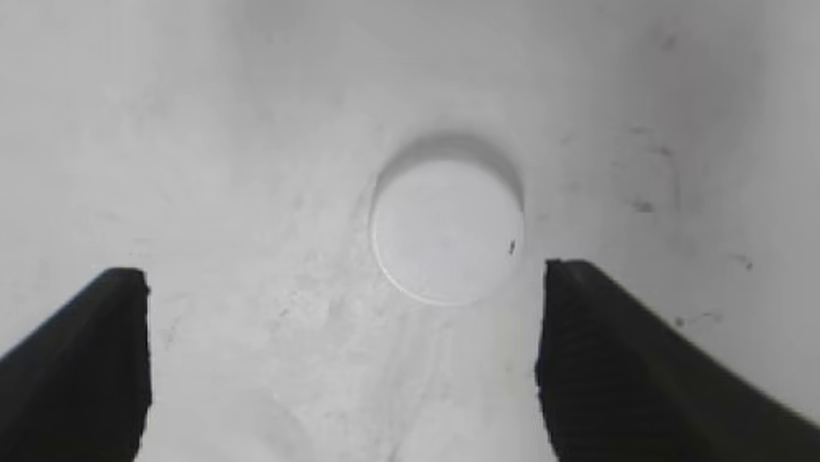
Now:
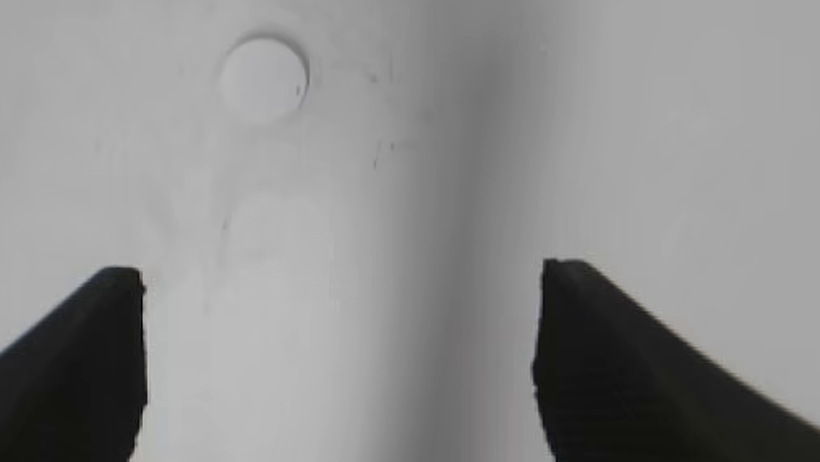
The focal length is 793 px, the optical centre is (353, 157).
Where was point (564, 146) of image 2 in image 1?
out of view
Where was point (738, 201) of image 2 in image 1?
out of view
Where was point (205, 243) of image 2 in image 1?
out of view
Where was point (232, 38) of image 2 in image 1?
[379, 152]
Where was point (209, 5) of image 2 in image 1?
[334, 98]
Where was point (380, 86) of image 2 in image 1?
[662, 221]
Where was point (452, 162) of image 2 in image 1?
[803, 347]
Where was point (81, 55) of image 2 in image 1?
[121, 201]
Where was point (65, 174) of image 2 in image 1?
hidden
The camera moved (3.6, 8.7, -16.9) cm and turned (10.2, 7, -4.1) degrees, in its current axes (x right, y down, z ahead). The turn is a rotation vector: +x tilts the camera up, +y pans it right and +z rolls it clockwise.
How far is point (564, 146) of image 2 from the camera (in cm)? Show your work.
Match in image 1: out of view, so can't triangulate
Depth ≈ 36.9 cm
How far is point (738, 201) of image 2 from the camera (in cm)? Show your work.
Match in image 1: out of view, so can't triangulate
Depth ≈ 37.3 cm
